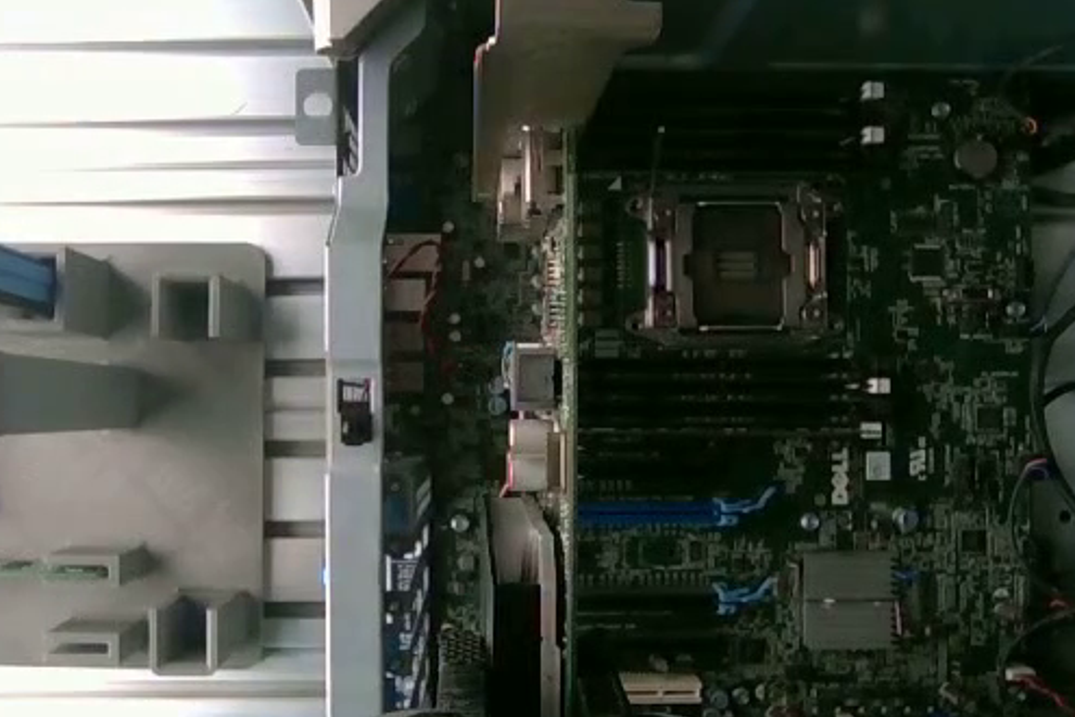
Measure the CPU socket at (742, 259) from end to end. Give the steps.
Physical size ≈ 8.3 cm
Edges: (648, 259), (824, 259)
Size in the image = 824 − 648 = 176 px
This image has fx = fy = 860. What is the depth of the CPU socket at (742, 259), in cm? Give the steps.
Distance from the camera = focal length × physical size ÷ size in the image = 860 × 8.3 ÷ 176 = 40.6 cm
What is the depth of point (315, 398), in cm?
42.4
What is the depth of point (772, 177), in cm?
40.1
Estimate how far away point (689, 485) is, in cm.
40.1
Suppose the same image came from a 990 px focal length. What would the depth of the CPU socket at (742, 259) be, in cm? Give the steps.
Distance from the camera = focal length × physical size ÷ size in the image = 990 × 8.3 ÷ 176 = 46.7 cm
